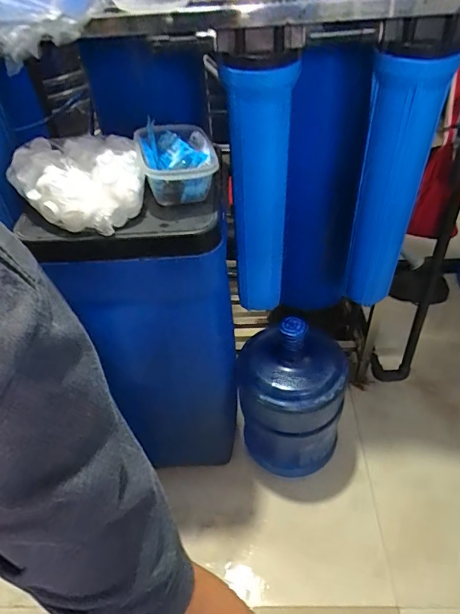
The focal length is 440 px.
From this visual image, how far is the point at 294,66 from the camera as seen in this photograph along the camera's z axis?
63.8 centimetres

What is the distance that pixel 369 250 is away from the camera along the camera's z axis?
1317 millimetres

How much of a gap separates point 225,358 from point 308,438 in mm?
271

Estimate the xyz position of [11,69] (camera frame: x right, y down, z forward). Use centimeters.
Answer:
(-30.1, -32.6, 60.3)

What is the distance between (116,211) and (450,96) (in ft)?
1.974

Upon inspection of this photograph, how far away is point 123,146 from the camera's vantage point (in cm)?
70.2

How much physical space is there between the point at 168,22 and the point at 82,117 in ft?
3.662

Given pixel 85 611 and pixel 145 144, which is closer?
pixel 85 611

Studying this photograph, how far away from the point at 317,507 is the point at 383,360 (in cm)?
54.2

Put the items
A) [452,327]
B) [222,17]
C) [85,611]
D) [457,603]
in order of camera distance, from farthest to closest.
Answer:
[452,327] → [457,603] → [222,17] → [85,611]

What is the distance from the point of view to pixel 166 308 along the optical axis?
2.409 ft

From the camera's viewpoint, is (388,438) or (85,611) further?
(388,438)

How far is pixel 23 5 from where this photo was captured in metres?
0.542

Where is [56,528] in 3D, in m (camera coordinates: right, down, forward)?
(-0.074, 0.095, 0.188)

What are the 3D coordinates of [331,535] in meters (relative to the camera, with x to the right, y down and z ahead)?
(0.241, 0.543, 1.047)

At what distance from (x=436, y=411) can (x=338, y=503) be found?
0.445 m

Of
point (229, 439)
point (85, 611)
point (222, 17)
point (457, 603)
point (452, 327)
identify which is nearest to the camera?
point (85, 611)

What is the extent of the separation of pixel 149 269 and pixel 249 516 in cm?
72.3

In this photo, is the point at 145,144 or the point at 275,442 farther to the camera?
the point at 275,442

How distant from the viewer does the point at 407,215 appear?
42.75 inches

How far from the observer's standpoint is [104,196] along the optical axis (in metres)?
0.647

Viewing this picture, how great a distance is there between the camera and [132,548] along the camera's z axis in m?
0.222

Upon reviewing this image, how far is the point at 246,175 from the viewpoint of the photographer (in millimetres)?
822
